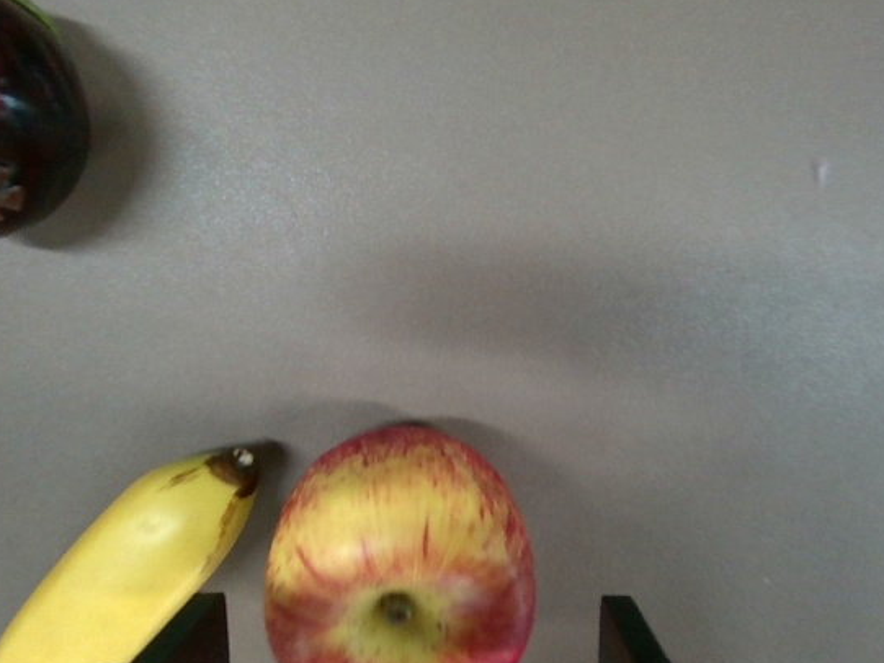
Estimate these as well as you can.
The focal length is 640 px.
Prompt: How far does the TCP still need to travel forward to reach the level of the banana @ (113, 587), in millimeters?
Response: Roughly 9 mm

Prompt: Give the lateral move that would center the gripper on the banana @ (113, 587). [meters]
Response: 0.083 m to the left

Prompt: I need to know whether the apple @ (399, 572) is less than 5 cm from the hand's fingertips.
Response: Yes

